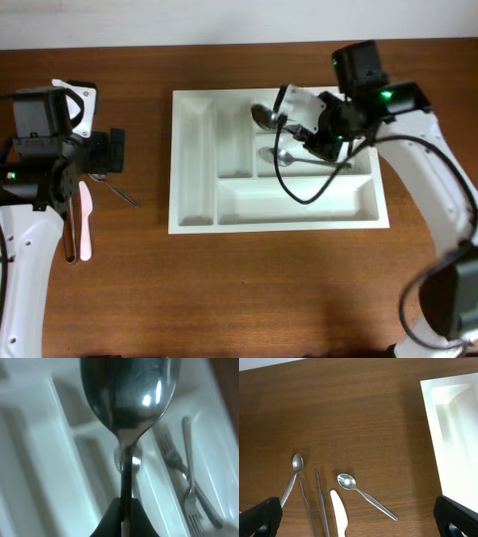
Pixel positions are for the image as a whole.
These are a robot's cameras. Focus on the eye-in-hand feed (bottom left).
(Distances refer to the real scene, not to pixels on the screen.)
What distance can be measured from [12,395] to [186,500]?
30.0cm

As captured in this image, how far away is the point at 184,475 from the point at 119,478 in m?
0.109

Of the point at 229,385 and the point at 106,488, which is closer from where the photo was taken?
the point at 106,488

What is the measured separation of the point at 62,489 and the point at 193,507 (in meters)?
0.210

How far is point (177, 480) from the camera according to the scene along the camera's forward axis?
0.264 m

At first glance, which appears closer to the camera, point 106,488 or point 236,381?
point 106,488

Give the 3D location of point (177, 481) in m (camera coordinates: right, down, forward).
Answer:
(0.095, 0.056, 0.263)

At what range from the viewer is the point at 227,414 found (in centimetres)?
28.9

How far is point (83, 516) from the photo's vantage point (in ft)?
0.804

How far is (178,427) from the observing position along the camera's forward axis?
0.895ft

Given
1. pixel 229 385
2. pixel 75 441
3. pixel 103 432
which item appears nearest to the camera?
pixel 75 441

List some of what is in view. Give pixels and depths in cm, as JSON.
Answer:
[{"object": "container", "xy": [25, 457], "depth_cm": 24.1}]

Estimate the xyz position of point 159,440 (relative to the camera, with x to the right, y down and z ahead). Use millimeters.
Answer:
(66, -12, 261)

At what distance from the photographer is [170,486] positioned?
0.737 feet

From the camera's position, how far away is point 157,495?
0.839 feet

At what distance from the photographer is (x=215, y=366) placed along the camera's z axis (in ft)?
0.962

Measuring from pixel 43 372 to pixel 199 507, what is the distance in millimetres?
339

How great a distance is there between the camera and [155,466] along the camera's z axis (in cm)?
23.9
